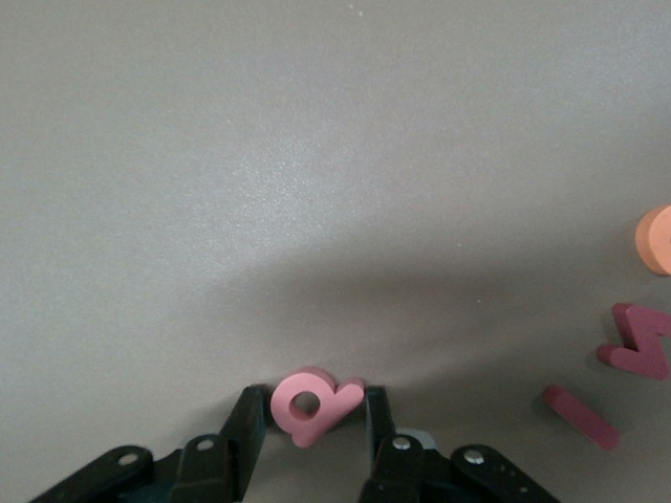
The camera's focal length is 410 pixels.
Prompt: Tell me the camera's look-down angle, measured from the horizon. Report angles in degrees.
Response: approx. 88 degrees

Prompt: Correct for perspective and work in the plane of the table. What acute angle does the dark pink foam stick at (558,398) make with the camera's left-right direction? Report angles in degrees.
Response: approx. 39 degrees

